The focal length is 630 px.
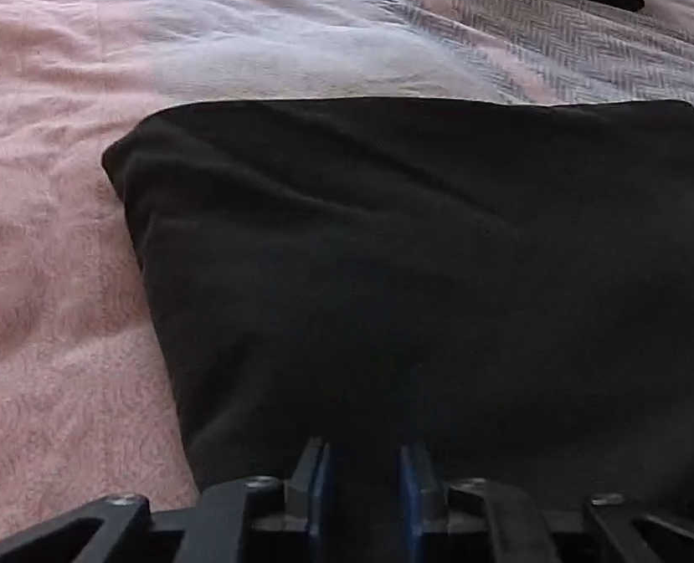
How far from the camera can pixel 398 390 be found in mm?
184

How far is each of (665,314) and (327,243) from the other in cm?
12.9

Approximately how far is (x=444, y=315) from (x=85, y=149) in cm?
24.5

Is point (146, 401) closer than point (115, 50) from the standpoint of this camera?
Yes

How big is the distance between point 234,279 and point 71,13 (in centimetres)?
42.6

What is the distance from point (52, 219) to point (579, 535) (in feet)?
0.954

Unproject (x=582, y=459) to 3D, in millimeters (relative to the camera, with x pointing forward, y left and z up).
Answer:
(171, -70, -53)

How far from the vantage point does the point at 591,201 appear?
0.253 meters

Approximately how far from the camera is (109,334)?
0.830ft

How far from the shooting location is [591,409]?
18.2 cm

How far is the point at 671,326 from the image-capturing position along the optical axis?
0.678ft

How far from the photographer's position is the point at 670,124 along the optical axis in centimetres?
29.7

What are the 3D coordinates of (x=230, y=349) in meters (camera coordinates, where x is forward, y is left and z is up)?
(0.201, 0.038, -0.022)

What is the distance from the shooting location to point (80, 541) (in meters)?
0.081

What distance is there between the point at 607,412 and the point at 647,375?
0.024 m

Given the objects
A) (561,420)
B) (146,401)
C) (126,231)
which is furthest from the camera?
(126,231)

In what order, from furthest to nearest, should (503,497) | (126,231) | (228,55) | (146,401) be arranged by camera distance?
(228,55) > (126,231) > (146,401) > (503,497)

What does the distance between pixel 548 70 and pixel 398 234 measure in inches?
12.11

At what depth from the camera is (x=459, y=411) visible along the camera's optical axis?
7.08 inches

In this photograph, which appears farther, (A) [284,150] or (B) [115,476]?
(A) [284,150]

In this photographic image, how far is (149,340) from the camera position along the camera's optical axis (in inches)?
9.91

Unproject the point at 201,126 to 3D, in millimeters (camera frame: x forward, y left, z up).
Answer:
(270, 66, 70)

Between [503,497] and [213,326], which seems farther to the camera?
[213,326]
